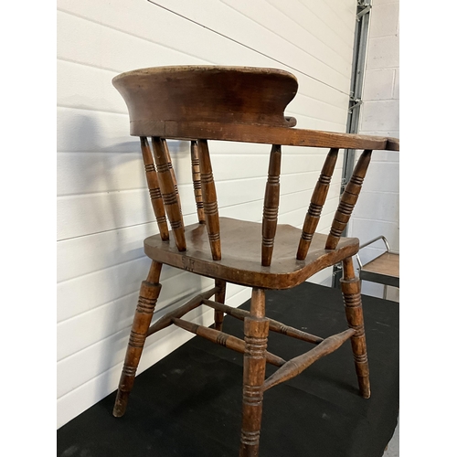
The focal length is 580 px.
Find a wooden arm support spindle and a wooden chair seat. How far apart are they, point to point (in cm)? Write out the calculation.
Wooden arm support spindle: pixel (209, 200), depth ≈ 119.2 cm
Wooden chair seat: pixel (250, 254), depth ≈ 134.8 cm
Difference across the image ≈ 14.9 cm
Depth difference = 134.8 - 119.2 = 15.6 cm
Distance = √(difference across the image² + depth difference²) = √(14.9² + 15.6²) = 21.6 cm
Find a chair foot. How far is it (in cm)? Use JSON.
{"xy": [138, 336], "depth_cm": 140.7}
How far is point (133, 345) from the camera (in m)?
1.409
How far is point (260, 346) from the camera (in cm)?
122.6
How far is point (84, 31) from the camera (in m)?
1.328
